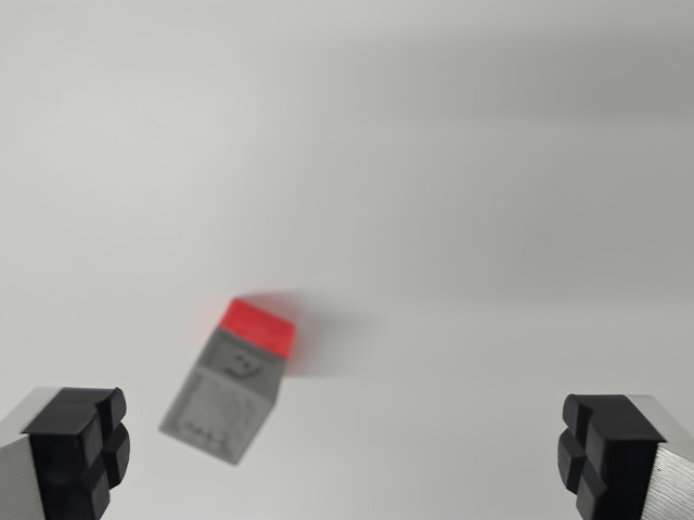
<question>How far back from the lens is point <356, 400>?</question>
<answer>around 459 millimeters</answer>
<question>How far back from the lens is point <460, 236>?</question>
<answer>around 414 millimeters</answer>
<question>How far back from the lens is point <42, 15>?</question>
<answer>around 368 millimeters</answer>
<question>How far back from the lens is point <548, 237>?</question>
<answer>around 415 millimeters</answer>
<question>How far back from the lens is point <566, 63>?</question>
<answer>around 377 millimeters</answer>
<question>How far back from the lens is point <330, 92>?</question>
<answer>around 383 millimeters</answer>
